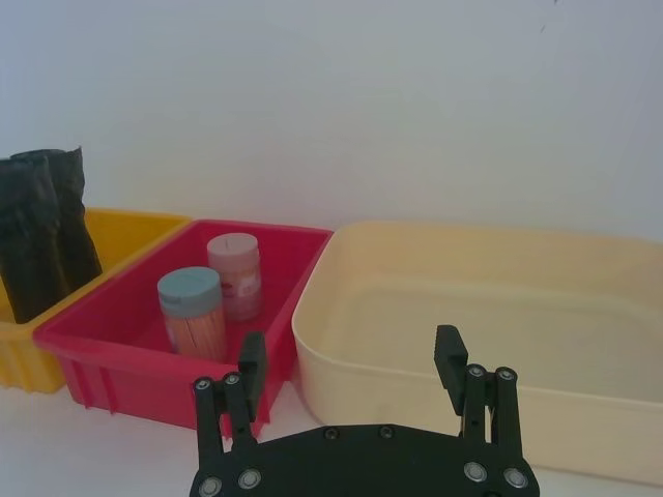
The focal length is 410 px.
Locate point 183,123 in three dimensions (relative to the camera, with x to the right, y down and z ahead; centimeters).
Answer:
(-19.1, -16.0, 52.6)

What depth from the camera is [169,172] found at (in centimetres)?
56.2

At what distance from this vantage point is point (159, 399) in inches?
11.59

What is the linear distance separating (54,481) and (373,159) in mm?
418

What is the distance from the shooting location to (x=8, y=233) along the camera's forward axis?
0.350m

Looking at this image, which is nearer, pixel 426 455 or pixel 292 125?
pixel 426 455

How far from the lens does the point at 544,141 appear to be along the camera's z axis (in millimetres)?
450

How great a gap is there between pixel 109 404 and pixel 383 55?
422 mm

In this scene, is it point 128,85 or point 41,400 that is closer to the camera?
point 41,400

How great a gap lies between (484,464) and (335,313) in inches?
13.33

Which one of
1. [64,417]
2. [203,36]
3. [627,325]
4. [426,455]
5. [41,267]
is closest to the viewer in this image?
[426,455]

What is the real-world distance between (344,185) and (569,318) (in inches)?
11.59

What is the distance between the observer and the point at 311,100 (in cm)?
48.0

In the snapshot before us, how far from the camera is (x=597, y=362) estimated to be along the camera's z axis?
0.370 m

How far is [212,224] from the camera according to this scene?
1.603ft

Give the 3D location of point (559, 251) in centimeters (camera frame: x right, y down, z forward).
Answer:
(25.3, 0.4, 45.0)

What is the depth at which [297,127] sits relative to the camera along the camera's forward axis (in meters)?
0.496

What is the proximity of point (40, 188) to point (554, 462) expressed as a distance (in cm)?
47.9

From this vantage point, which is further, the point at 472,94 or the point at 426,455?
the point at 472,94

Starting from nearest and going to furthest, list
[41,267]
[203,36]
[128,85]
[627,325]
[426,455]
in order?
[426,455]
[41,267]
[627,325]
[203,36]
[128,85]

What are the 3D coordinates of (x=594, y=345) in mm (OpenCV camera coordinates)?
(254, 95, 392)

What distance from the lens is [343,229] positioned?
0.455m

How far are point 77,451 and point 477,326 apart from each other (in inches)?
14.22
